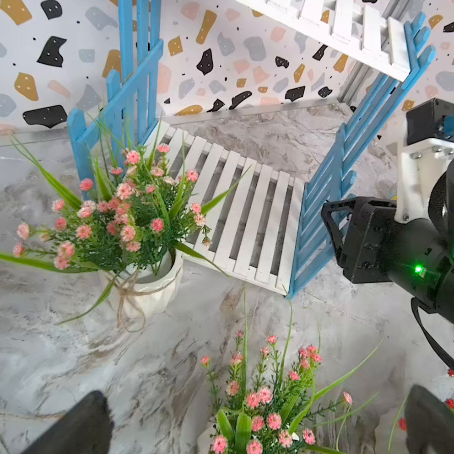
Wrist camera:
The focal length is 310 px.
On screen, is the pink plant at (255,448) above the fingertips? No.
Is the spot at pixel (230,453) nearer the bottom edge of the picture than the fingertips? Yes.
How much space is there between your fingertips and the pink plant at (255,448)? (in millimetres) The fingertips are 145 mm from the pink plant at (255,448).
